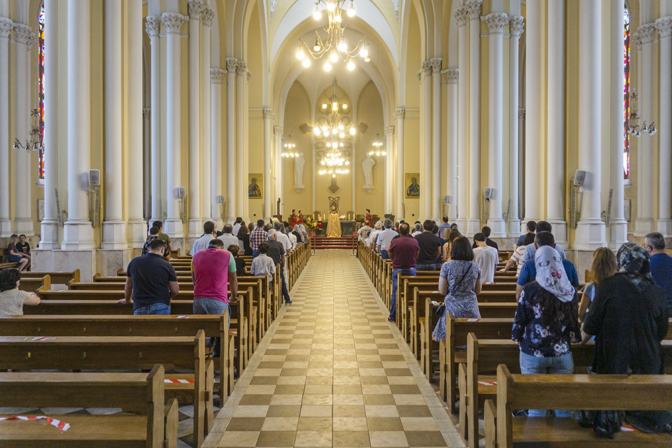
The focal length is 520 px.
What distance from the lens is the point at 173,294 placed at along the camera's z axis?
19.3 feet

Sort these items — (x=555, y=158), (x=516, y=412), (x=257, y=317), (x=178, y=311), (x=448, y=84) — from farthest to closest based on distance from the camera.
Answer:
(x=448, y=84)
(x=555, y=158)
(x=257, y=317)
(x=178, y=311)
(x=516, y=412)

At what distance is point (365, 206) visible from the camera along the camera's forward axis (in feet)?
139

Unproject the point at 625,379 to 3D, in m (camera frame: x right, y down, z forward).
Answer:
(1.72, 0.93, 3.11)

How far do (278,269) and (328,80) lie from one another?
32.3m

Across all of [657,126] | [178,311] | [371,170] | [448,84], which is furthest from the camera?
[371,170]

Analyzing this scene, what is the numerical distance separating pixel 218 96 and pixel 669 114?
15.4m

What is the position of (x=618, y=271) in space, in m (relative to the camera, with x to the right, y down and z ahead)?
(1.96, 0.33, 3.63)

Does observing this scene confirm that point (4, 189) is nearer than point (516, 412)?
No

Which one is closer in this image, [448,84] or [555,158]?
[555,158]

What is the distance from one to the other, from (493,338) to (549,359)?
140cm

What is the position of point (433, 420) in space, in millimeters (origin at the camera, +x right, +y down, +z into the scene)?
(916, 1857, 4938)

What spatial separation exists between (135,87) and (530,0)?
27.7 ft

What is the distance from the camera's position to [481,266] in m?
7.71

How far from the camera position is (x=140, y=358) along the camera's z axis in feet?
14.7

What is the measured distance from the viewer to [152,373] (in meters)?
3.13

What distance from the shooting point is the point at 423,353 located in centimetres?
670

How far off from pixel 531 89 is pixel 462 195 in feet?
17.6

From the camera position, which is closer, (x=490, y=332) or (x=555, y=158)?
(x=490, y=332)

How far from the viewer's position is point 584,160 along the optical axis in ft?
30.5

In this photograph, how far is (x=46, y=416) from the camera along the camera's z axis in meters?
3.55

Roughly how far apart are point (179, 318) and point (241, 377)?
4.84 feet

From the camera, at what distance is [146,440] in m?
3.23
